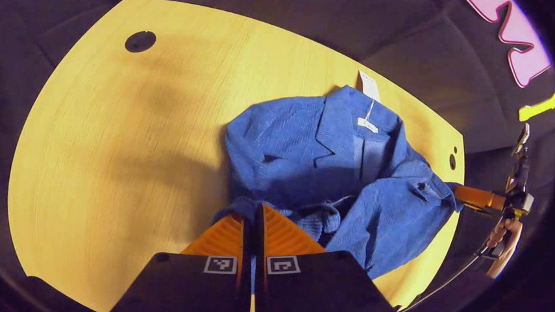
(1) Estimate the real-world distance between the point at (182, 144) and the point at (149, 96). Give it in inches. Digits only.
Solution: 4
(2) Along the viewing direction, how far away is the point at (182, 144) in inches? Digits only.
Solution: 10
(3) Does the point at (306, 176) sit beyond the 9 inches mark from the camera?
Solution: Yes.
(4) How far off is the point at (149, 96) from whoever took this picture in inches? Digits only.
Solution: 10
